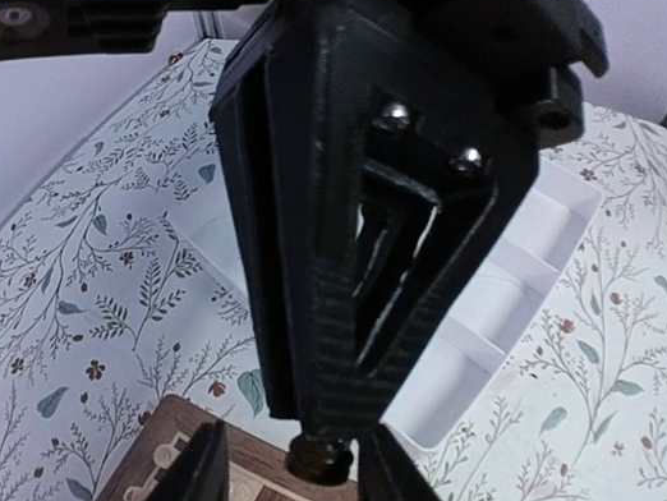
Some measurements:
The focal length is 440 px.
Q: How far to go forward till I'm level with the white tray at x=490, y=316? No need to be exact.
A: The white tray at x=490, y=316: 17 cm.
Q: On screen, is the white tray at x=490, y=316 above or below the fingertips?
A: The white tray at x=490, y=316 appears above the fingertips in the 2D image.
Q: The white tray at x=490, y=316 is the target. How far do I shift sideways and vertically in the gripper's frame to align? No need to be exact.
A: It's 14 cm to the right and 10 cm down.
